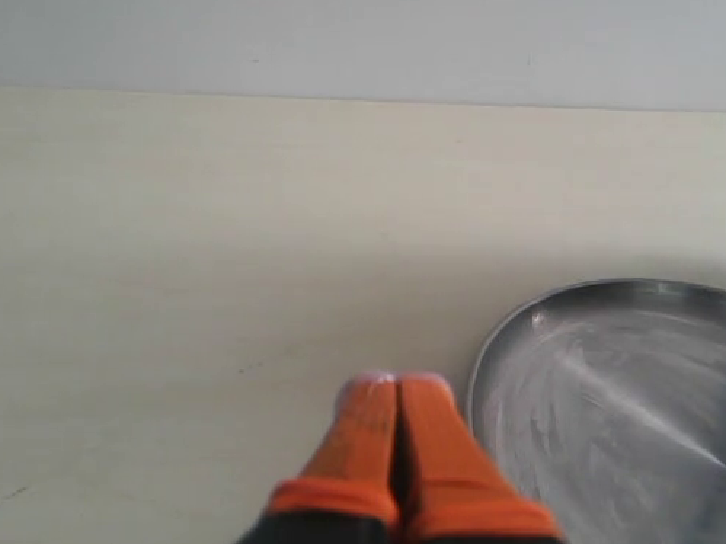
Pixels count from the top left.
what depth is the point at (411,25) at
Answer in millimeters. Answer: 624 mm.
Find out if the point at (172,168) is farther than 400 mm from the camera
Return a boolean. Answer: True
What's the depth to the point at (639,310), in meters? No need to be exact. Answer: Maybe 0.43 m.
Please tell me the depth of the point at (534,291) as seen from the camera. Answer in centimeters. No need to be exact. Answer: That's 45 cm.
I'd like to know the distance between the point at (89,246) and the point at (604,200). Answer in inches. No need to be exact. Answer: They're about 15 in apart.
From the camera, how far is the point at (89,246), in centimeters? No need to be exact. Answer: About 46 cm.
